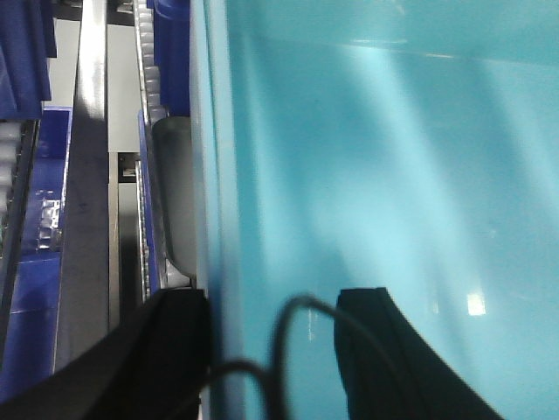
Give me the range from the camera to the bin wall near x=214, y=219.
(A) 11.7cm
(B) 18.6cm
(A) 11.7cm
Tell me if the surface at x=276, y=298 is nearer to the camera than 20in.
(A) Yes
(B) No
(A) Yes
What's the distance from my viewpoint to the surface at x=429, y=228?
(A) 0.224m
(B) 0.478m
(A) 0.224m
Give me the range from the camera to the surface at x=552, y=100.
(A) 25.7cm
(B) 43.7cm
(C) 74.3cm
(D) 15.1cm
(A) 25.7cm
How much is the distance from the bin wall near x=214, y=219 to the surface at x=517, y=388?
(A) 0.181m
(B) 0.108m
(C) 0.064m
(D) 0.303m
(A) 0.181m
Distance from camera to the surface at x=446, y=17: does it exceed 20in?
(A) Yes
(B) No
(B) No
